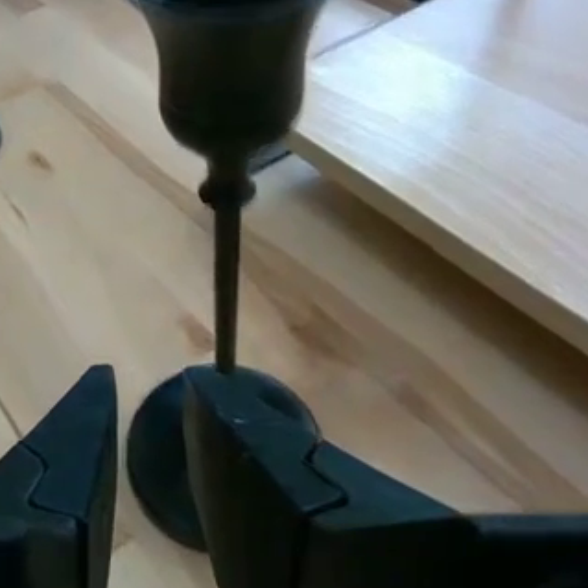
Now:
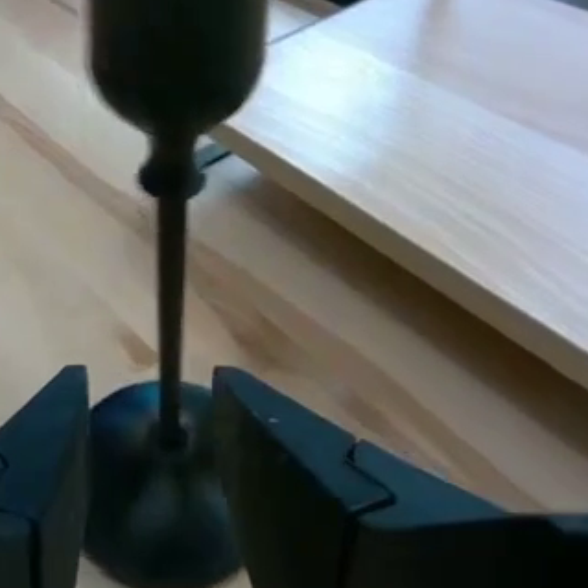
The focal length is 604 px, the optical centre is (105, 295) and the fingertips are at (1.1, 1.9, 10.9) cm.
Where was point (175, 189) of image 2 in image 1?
[230, 202]
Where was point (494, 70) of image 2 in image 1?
[569, 71]
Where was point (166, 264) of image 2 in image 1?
[221, 269]
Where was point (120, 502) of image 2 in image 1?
[174, 471]
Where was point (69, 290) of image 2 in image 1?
[137, 280]
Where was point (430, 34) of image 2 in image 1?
[504, 33]
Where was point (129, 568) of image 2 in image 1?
[184, 527]
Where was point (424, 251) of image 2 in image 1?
[479, 253]
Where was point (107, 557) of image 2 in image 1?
[167, 519]
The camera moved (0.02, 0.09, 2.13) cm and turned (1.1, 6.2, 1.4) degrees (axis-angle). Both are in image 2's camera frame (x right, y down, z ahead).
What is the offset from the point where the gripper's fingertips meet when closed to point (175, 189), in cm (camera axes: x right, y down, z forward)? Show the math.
In image 1: (230, 202)
Lens distortion: small
Without the rotation = (230, 202) rotated by (-1.1, -6.2, -1.4) degrees = (161, 213)
Parallax in y = 213 - 189 = 24 px
Pixels from centre = 213 - 295 = -82 px
Depth = (focal length * move down - pixels from centre * move ahead) / parallax = (604 * 0.09 - (-82) * 2.13) / 24 = (54.36 - (-174.66)) / 24 = 229.02 / 24 = 9.5 cm
Right of the camera = (x - centre x) * depth / focal length = (175 - 105) * 9.5 / 604 = 1.1 cm
Down from the camera = (y - centre y) * depth / focal length = (189 - 295) * 9.5 / 604 = -1.7 cm
Offset = (right, down, depth) - fingertips = (1.1, -1.7, 9.5) - (1.1, 1.9, 10.9) = (0.0, -3.6, -1.4) cm
Between the fingers? no
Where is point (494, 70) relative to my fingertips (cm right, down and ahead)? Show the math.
In image 1: (569, 71)
Lens distortion: small
Without the rotation = (569, 71) rotated by (-1.1, -6.2, -1.4) degrees = (465, 90)
Parallax in x = 465 - 494 = -29 px
Pixels from centre = 465 - 105 = 360 px
Depth = (focal length * move right - pixels from centre * move ahead) / parallax = (604 * 0.02 - 360 * 2.13) / (-29) = (12.08 - 766.8) / (-29) = -754.72 / (-29) = 26.0 cm
Right of the camera ~ 17.0 cm
Down from the camera ~ -9.8 cm
Offset = (right, down, depth) - fingertips = (17.0, -9.8, 26.0) - (1.1, 1.9, 10.9) = (15.9, -11.7, 15.1) cm
Between the fingers? no
